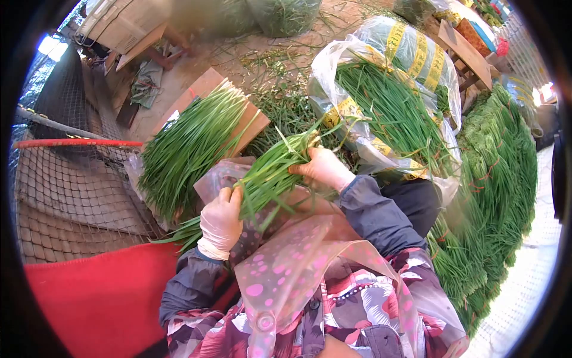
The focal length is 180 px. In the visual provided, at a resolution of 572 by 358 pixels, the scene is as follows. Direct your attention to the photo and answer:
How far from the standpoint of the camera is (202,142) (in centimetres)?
47.1

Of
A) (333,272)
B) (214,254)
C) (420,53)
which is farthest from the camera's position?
(420,53)

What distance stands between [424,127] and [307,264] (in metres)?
0.528

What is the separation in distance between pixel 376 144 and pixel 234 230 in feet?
1.419

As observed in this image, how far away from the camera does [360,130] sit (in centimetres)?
45.7

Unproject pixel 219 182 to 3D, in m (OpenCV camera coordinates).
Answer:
(-0.158, 0.010, 0.401)

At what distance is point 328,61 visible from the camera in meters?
0.439

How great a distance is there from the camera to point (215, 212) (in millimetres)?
290

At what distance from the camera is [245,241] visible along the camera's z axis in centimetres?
38.9

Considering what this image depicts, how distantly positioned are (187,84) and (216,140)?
721 millimetres

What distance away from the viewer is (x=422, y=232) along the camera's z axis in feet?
1.162

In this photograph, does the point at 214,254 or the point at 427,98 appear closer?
the point at 214,254

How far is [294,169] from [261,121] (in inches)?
9.32

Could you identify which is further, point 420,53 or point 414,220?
point 420,53

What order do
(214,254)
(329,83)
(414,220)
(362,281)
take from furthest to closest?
(329,83) > (414,220) > (214,254) > (362,281)

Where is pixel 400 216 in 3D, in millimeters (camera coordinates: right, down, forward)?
(204, 71, 284)

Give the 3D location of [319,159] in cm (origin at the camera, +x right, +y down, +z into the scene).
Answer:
(6.0, -3.5, 35.0)

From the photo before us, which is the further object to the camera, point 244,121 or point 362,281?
point 244,121

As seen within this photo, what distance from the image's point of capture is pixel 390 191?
0.455m

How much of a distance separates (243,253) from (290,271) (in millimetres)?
202

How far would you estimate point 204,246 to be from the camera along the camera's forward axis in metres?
0.279

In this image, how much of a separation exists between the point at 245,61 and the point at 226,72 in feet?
0.406

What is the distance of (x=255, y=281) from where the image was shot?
22.4 cm
